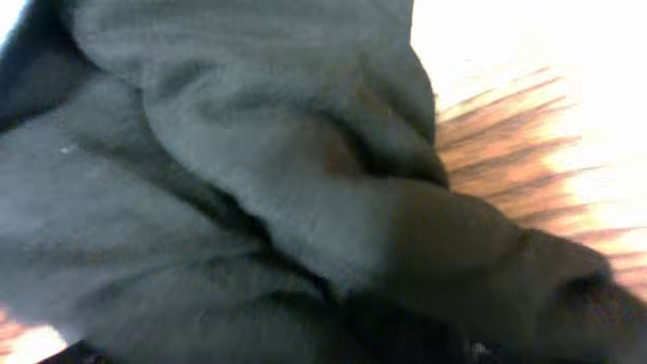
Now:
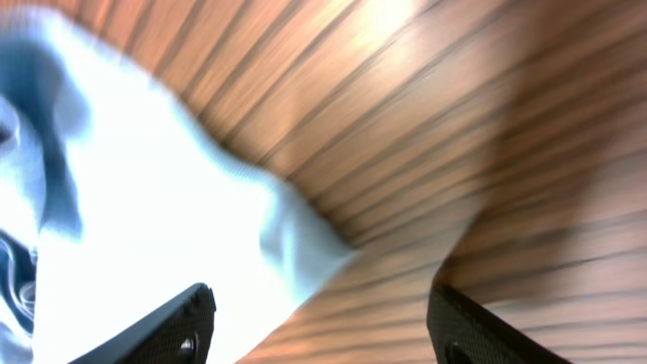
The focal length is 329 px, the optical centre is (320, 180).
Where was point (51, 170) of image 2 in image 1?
[28, 21]
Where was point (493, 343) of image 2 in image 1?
on the gripper
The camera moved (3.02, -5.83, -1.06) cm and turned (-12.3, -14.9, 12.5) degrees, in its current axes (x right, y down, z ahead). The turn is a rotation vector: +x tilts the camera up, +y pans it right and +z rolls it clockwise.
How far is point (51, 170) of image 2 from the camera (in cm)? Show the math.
In image 1: (28, 21)
Lens distortion: small
With the camera's turn undone = (28, 21) rotated by (12.3, 14.9, -12.5) degrees = (104, 21)
Disparity in y = 21 − 170 = -149 px
Pixels from centre = 21 − 180 = -159 px
Depth = (focal length × move down − pixels from centre × move ahead) ÷ disparity = (329 × (-5.83) − (-159) × (-1.06)) ÷ (-149) = (-1918.07 − 168.54) ÷ (-149) = -2086.61 ÷ (-149) = 14.0 cm
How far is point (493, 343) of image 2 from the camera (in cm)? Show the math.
In image 1: it moves with the camera, so can't triangulate
Depth ≈ 6.1 cm
